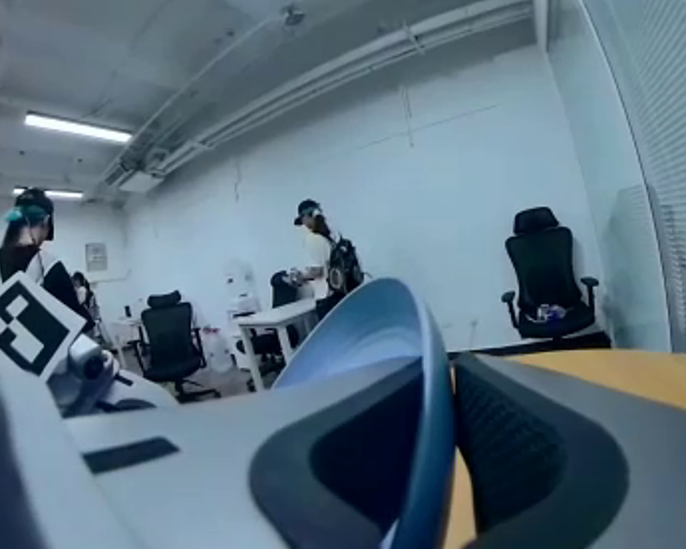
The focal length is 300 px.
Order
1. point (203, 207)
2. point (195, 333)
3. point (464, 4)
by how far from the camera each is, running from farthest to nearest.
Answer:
point (203, 207) > point (195, 333) > point (464, 4)

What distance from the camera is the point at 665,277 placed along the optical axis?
662 mm

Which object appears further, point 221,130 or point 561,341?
point 221,130

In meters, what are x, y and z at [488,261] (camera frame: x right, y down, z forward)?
(1.201, -0.080, 2.343)

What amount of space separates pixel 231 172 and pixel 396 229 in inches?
106.11

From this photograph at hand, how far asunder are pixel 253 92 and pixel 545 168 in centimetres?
356.8

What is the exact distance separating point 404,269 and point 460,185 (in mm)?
946

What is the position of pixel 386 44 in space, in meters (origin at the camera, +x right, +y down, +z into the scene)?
(0.238, -1.873, 2.056)

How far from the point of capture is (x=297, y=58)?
10.052ft

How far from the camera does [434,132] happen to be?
8.118 ft

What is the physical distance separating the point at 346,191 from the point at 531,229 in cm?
188.0

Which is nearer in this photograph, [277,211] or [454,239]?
[454,239]

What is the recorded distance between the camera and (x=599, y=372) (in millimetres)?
522

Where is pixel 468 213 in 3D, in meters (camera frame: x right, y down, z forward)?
(1.052, -0.507, 2.388)

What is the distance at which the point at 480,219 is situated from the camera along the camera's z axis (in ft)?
7.650

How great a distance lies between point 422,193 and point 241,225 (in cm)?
256.4

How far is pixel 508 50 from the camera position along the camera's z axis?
1.932 metres

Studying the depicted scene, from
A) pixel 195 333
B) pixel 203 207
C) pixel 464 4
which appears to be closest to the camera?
pixel 464 4

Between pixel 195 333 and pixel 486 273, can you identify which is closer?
pixel 486 273

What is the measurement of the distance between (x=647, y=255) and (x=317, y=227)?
2402 mm

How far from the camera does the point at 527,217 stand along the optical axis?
1.980 metres

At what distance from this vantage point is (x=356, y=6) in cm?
244.1

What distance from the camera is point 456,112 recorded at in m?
2.320
